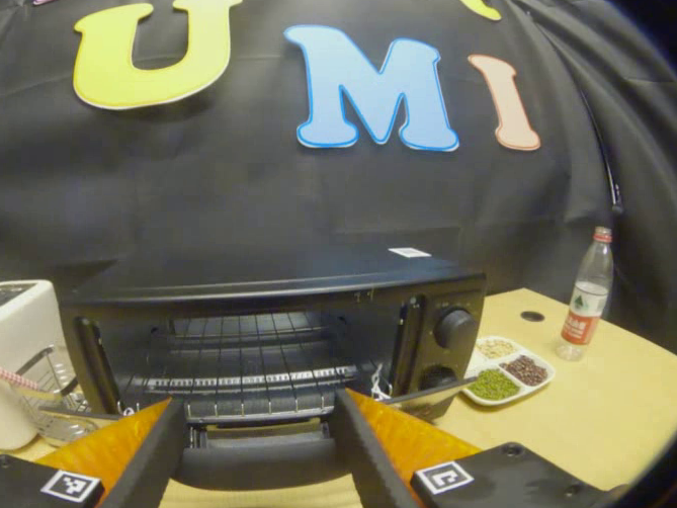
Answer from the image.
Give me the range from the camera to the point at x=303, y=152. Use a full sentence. Looking through the camera, the point at x=303, y=152 is about 0.543 metres away.
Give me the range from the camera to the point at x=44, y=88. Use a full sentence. Looking through the camera, the point at x=44, y=88 is about 0.331 metres away.
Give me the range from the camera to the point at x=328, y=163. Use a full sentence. Looking through the camera, the point at x=328, y=163 is about 0.563 metres away.
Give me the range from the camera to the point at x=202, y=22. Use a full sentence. Looking through the camera, the point at x=202, y=22 is about 0.431 metres away.
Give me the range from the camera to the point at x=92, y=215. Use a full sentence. Looking through the camera, the point at x=92, y=215 is about 0.428 metres away.
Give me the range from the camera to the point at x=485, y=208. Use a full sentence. Looking through the camera, the point at x=485, y=208 is about 0.704 metres away.
